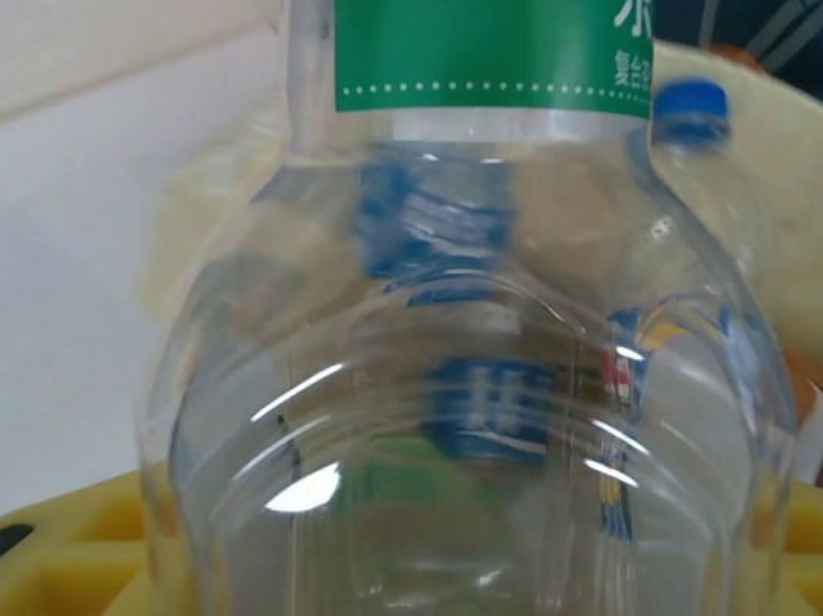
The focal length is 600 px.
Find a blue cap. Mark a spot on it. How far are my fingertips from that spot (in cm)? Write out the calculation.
Where the fingertips would meet: at (461, 464), depth ≈ 9.4 cm
Blue cap: at (692, 104), depth ≈ 22.8 cm
Forward = object depth − fingertip depth = 22.8 − 9.4 = 13.4 cm
Right of the fingertips ≈ 9.0 cm
Down from the fingertips ≈ -8.9 cm
Distance = √(forward² + right² + down²) = √(13.4² + 9.0² + (-8.9)²) = 18.4 cm
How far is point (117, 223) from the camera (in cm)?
53.0
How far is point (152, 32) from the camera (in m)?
0.604
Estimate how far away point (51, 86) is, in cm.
59.0
